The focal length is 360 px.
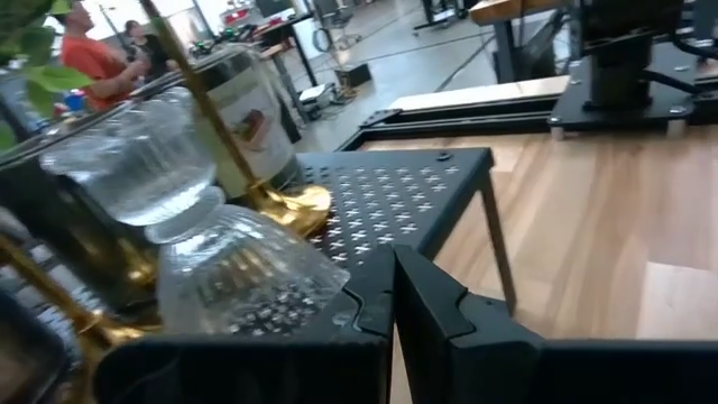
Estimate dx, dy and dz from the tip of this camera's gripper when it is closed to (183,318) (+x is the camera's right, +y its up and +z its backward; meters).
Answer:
(-0.079, -0.024, -0.029)

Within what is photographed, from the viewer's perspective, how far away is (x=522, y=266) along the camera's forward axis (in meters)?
0.314

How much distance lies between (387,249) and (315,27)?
3922 mm

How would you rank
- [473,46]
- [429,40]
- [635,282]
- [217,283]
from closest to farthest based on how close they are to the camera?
[217,283], [635,282], [473,46], [429,40]

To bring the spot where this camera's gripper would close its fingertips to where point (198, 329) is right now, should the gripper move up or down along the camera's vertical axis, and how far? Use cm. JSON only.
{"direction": "down", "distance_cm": 2.8}

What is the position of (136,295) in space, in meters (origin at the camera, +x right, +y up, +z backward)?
(-0.122, -0.049, -0.195)

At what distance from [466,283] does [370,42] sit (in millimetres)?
4180

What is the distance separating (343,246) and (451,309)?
117 mm

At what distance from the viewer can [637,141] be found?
404 mm

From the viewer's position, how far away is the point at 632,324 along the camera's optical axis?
24.1cm

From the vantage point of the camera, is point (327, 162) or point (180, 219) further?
point (327, 162)

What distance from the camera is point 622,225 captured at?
316 mm

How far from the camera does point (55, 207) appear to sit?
168 millimetres

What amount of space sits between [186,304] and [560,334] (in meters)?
0.241

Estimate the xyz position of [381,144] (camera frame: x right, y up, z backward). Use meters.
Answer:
(0.031, 0.096, -0.569)

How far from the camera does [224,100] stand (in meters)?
0.222

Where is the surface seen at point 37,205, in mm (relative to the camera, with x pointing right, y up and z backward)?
(-149, 0, -165)

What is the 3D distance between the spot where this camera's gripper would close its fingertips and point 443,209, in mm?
81

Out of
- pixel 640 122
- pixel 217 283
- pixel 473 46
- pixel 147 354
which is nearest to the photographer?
pixel 147 354

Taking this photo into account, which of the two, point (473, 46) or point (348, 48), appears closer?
point (473, 46)

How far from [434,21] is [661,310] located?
4119 mm

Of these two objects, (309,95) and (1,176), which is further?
(309,95)

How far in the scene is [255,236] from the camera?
15.3cm

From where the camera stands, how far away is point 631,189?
34.9cm

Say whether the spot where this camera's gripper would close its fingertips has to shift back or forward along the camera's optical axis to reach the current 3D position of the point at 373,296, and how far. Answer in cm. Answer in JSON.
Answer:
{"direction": "back", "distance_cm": 3.7}

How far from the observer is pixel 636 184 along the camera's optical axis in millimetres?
352

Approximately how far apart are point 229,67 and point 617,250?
0.323 metres
